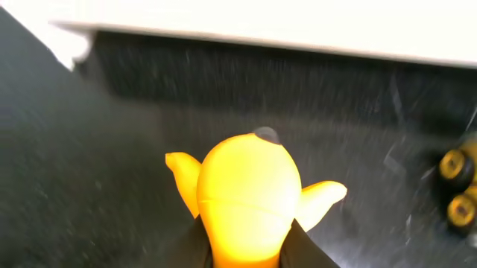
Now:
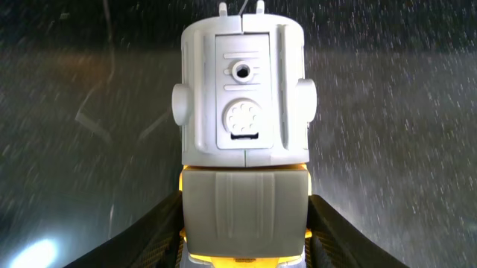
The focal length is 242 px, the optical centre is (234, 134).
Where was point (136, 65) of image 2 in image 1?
[414, 137]
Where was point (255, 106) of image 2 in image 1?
out of view
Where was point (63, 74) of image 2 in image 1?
[376, 138]
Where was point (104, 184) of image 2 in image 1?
[404, 201]
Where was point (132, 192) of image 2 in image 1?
[420, 209]
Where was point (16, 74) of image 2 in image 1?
[353, 136]
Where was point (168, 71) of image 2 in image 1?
[431, 142]
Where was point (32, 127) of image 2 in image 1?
[363, 163]
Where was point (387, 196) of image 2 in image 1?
out of view
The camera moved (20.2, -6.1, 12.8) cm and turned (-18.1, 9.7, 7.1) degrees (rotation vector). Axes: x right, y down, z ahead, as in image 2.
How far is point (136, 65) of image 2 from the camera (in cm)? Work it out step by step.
In image 1: (414, 137)
Lens distortion: small
Without the rotation = (414, 137) rotated by (18.1, -9.7, -7.1) degrees = (360, 43)
Parallax in x = 360 - 136 = 224 px
Pixels from centre = 360 - 234 = 126 px
Depth = (focal length * move right - pixels from centre * move ahead) / parallax = (242 * 20.2 - 126 * 12.8) / 224 = (4888.4 - 1612.8) / 224 = 3275.6 / 224 = 14.6 cm
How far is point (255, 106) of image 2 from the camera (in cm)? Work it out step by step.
In image 1: out of view, so can't triangulate
Estimated depth ≈ 7.8 cm
